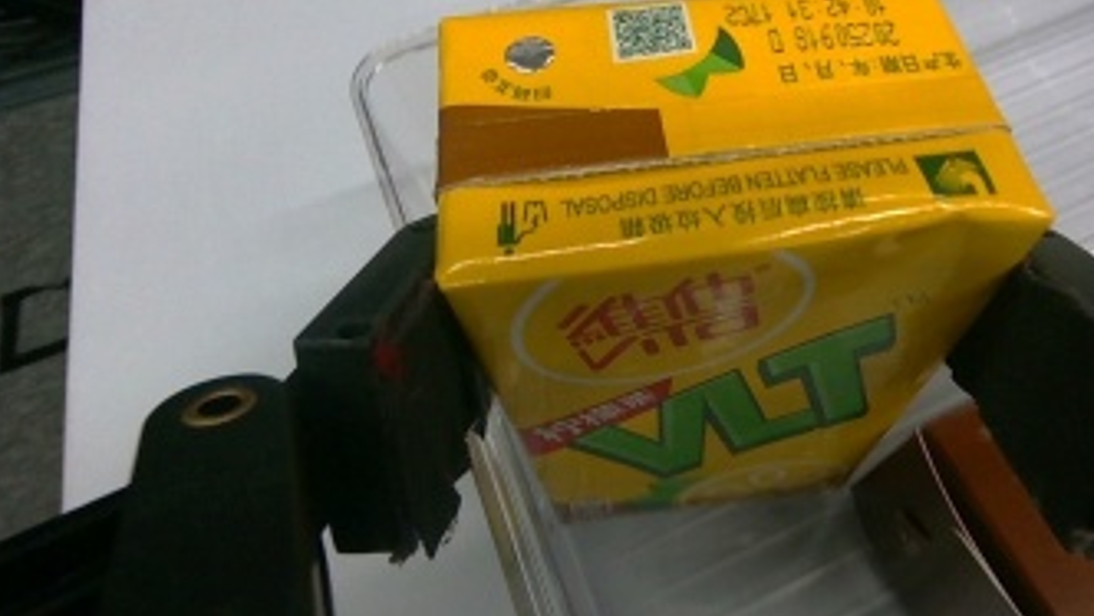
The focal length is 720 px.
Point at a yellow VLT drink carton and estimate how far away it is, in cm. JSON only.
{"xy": [746, 212], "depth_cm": 6.9}
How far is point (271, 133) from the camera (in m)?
0.230
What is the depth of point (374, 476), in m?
0.068
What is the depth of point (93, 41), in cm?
25.3
